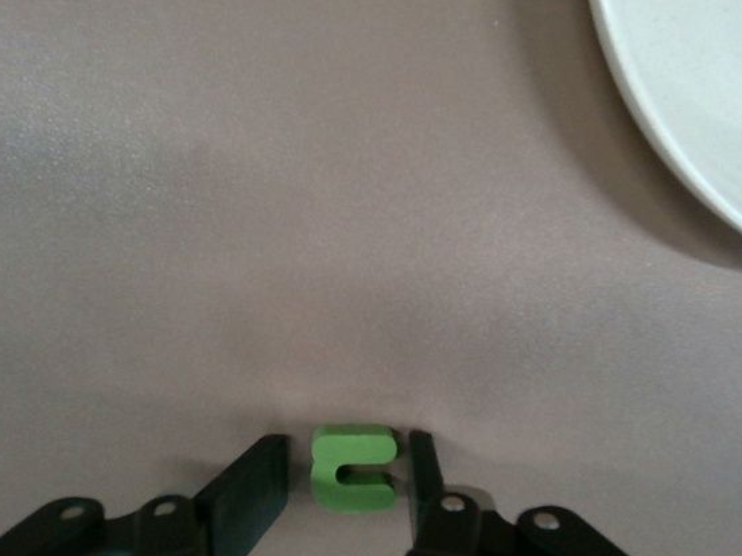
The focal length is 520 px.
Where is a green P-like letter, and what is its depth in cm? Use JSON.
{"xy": [340, 446], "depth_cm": 14.6}
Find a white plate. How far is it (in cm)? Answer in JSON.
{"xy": [699, 28], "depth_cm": 14.8}
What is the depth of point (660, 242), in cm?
15.6
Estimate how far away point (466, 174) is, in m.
0.149
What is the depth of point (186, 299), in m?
0.144
